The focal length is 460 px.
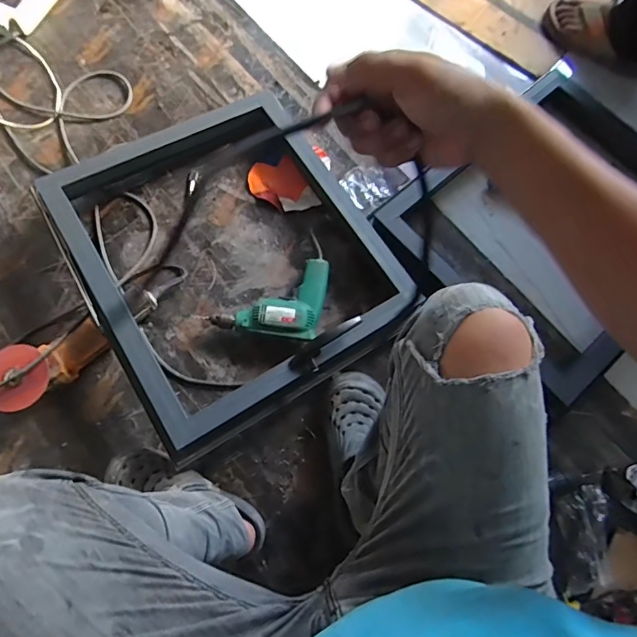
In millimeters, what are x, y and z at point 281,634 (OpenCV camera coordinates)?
(-34, 288, 419)

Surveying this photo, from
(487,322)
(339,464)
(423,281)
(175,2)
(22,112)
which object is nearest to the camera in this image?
(487,322)

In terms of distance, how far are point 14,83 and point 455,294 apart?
106.8 cm

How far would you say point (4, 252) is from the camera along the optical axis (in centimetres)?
88.6

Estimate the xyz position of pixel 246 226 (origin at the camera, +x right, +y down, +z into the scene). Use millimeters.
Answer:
(-144, -184, 919)

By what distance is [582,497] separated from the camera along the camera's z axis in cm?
76.4

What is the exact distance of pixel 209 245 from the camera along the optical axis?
0.905m

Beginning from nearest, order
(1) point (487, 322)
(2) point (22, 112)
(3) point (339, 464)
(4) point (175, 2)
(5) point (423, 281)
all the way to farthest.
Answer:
(1) point (487, 322)
(3) point (339, 464)
(5) point (423, 281)
(2) point (22, 112)
(4) point (175, 2)

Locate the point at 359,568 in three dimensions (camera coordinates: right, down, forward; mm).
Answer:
(42, 251, 463)

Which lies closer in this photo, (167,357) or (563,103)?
(167,357)

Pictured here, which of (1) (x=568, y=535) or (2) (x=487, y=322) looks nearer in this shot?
(2) (x=487, y=322)

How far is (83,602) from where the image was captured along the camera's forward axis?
0.345 metres

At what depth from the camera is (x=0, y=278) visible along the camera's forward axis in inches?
34.16

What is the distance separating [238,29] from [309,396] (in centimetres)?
84.5

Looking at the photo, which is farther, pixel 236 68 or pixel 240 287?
pixel 236 68

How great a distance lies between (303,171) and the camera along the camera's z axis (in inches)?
35.40

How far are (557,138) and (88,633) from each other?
1.588ft

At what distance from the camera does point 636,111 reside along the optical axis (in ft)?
3.533

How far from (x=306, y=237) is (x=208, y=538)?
1.784 ft

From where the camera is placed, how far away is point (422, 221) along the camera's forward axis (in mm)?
900

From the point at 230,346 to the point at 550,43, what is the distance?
100.4cm

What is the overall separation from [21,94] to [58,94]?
0.076m

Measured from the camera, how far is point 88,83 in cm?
100.0
